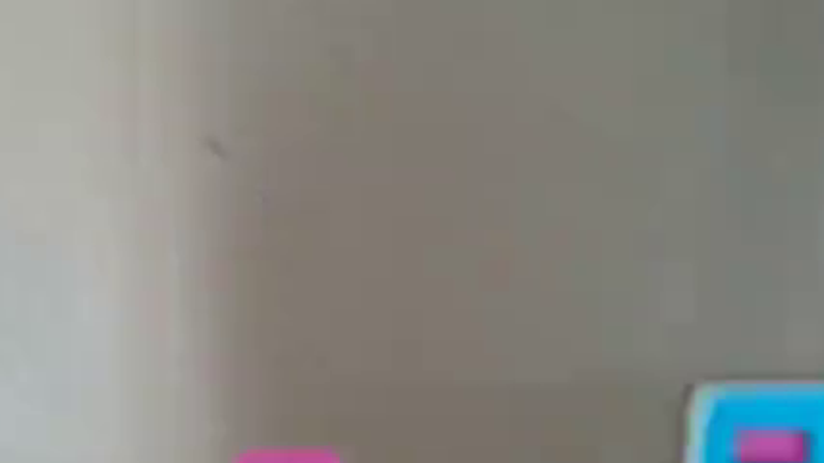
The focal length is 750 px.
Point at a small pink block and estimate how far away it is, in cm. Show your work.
Location: (759, 446)
Edges: (738, 449), (807, 449)
Span in the image = 807 - 738 = 69 px
Real span ≈ 2.4 cm
Depth = focal length · real span / span in the image = 750 · 2.4 / 69 = 26.1 cm
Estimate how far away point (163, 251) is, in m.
0.24
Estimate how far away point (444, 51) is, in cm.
23.4
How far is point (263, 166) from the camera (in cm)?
24.0
